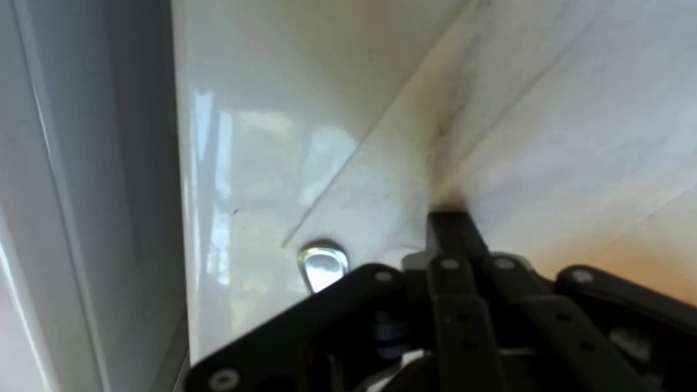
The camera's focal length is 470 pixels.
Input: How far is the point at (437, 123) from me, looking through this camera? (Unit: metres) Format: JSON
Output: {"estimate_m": 0.144}
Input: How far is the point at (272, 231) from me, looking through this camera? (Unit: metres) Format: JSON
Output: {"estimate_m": 0.174}
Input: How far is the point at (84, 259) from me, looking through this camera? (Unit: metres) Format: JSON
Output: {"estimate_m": 0.252}
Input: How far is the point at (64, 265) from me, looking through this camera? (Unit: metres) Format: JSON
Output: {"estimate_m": 0.233}
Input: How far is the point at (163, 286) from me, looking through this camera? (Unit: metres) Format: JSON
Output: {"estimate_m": 0.416}
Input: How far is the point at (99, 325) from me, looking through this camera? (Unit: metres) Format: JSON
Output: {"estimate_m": 0.288}
